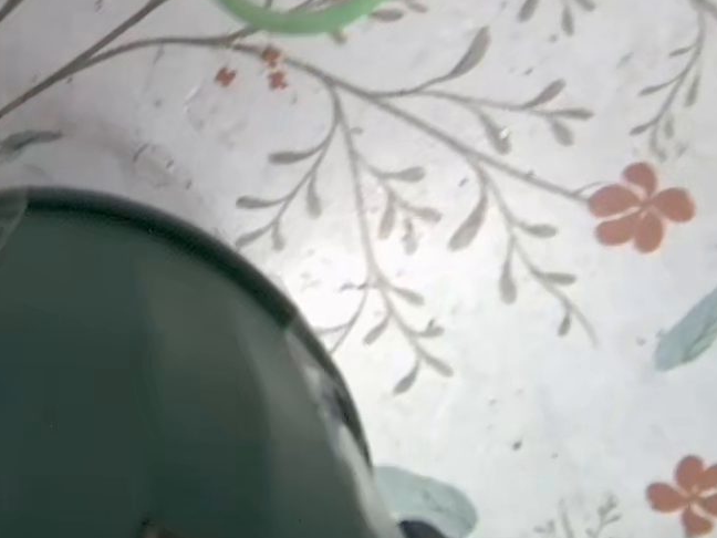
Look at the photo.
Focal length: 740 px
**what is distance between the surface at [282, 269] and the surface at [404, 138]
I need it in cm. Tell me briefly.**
Roughly 3.5 cm in a straight line.

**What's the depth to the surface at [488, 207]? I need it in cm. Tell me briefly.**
It's 17.3 cm away.

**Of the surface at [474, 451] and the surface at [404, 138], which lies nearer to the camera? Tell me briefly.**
The surface at [404, 138], I think.

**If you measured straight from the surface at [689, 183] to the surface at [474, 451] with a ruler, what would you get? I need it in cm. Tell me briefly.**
roughly 6.6 cm

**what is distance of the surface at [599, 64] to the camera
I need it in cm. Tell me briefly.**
17.0 cm or so.

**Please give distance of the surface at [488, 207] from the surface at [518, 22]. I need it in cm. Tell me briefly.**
The distance is about 3.5 cm.

